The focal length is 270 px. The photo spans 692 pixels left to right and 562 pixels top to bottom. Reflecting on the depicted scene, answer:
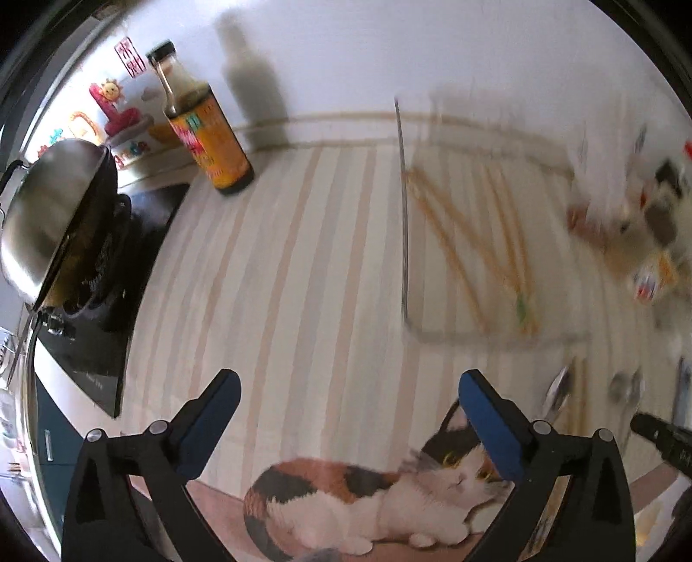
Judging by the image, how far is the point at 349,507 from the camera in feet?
0.622

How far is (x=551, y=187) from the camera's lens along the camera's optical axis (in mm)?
282

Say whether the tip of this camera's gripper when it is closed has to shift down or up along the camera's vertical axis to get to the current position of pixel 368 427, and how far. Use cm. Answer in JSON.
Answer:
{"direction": "down", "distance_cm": 8.6}

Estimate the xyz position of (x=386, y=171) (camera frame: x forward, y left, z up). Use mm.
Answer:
(320, -50, 161)

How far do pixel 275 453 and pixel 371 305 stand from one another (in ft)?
0.577

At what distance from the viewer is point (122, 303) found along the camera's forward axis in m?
0.301

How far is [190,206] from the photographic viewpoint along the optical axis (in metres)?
0.349

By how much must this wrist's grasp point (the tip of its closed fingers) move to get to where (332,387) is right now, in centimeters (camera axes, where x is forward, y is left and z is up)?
(10.4, 1.5, -5.3)

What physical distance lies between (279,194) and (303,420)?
0.275m

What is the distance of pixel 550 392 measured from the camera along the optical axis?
20.1 centimetres

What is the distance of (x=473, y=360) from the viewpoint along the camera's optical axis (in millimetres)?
227

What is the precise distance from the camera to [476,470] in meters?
0.187

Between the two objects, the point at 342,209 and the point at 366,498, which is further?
the point at 342,209

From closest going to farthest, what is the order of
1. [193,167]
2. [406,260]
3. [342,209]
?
1. [406,260]
2. [342,209]
3. [193,167]

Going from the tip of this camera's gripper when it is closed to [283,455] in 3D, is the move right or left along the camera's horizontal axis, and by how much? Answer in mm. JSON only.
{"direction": "left", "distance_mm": 62}

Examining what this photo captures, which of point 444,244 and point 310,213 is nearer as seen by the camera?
point 444,244

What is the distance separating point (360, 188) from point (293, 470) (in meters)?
0.326

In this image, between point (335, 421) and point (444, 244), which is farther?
point (444, 244)

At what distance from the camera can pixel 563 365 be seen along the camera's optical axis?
0.207 m

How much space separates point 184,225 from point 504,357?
1.467 ft

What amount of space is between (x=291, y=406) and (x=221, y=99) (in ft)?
1.389

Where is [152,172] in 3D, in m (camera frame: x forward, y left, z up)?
(0.411, 0.423, 0.262)

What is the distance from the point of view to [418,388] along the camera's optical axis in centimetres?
22.5

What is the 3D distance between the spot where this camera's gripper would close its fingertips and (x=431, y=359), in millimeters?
131

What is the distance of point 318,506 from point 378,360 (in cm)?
16.0

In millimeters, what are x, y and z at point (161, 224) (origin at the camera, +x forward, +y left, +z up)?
(345, 307, 113)

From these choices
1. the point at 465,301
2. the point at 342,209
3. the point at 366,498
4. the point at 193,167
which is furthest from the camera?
the point at 193,167
